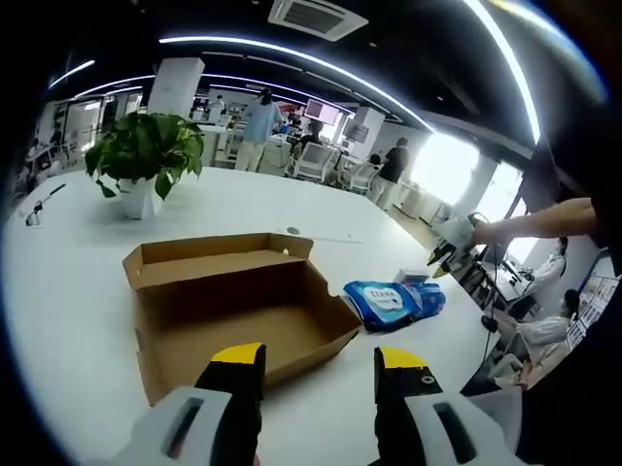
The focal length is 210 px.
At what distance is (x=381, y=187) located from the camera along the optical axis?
3.00 metres

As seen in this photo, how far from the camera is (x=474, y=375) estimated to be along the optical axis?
346 millimetres

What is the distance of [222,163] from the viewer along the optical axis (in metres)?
2.75

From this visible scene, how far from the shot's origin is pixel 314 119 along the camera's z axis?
273.2cm

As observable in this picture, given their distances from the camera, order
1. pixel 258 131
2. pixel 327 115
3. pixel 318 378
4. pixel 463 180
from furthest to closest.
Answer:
pixel 463 180
pixel 327 115
pixel 258 131
pixel 318 378

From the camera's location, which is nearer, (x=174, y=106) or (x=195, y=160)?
(x=195, y=160)

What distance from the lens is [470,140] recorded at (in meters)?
3.06

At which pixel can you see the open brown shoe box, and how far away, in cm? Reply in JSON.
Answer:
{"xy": [225, 291], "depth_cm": 28.7}

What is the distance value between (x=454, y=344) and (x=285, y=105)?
618.9cm

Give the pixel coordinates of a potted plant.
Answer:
(144, 155)

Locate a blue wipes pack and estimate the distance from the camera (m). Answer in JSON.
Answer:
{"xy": [384, 301], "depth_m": 0.424}

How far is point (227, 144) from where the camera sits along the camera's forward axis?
2.50 meters

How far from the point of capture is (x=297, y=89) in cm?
435.1

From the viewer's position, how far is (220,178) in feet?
2.54

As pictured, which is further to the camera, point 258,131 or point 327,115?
point 327,115

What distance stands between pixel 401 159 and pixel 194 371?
3.38 metres

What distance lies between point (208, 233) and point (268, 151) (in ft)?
8.27

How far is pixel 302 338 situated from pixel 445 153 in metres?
5.06

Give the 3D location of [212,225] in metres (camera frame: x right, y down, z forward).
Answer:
(-0.284, -0.068, 0.489)

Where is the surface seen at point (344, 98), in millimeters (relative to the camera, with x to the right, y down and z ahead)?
(692, -4251, 4507)
